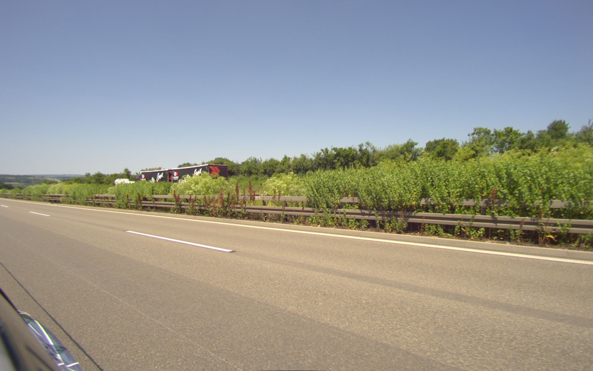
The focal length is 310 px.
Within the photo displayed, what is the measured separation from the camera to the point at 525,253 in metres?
7.06

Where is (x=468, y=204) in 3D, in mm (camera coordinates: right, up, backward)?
(4872, -537, -8512)

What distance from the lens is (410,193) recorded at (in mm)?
9292

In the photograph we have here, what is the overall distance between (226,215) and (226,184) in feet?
6.56

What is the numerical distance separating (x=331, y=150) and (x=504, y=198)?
3389 centimetres

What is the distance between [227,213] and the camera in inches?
614

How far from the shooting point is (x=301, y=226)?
11.5 metres

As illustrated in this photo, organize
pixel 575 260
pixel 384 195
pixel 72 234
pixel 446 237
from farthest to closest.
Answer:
pixel 72 234
pixel 384 195
pixel 446 237
pixel 575 260

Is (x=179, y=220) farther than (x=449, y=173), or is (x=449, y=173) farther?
(x=179, y=220)

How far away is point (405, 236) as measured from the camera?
353 inches

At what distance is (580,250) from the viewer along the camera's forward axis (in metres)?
6.60

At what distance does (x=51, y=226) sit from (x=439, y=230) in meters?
15.4

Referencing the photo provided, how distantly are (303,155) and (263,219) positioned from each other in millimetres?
33535

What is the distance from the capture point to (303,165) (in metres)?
45.3

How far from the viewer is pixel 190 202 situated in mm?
16807

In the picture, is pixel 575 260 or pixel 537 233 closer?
pixel 575 260

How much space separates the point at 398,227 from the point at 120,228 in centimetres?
1068

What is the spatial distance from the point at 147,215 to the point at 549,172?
19.6 metres

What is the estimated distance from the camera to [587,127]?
26.6 metres

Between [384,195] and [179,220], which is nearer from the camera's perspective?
[384,195]

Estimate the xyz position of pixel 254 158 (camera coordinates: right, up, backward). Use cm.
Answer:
(-661, 452, -5466)

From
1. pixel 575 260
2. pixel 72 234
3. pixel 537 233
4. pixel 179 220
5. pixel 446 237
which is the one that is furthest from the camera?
pixel 179 220

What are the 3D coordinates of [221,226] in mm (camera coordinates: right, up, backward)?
(-2992, -1744, -13176)
